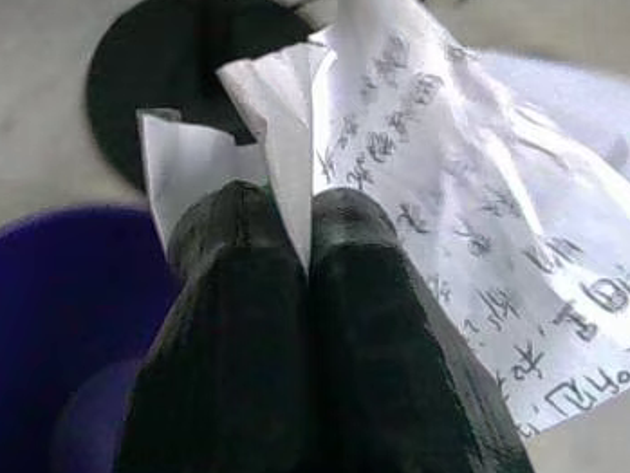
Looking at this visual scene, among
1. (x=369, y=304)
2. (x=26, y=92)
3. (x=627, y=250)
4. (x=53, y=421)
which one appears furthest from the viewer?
(x=26, y=92)

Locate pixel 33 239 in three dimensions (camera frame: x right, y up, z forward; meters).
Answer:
(-0.181, -0.002, 0.452)

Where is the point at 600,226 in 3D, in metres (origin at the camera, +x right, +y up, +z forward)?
(0.042, 0.002, 0.113)

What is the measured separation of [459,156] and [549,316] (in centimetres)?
2.8

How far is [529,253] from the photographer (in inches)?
4.55

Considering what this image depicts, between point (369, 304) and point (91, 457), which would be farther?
point (91, 457)

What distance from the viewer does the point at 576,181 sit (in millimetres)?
114

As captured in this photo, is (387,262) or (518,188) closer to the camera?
(387,262)

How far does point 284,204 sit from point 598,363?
0.062 m

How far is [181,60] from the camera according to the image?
791 mm

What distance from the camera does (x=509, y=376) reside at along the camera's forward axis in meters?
0.115

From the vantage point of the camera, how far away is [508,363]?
0.380ft

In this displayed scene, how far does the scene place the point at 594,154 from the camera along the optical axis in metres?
0.115

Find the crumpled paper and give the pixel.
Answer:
(511,246)

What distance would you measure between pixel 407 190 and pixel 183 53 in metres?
0.720

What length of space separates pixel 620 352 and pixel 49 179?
720mm

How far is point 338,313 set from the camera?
0.220ft

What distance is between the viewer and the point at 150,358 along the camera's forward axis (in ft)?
0.208
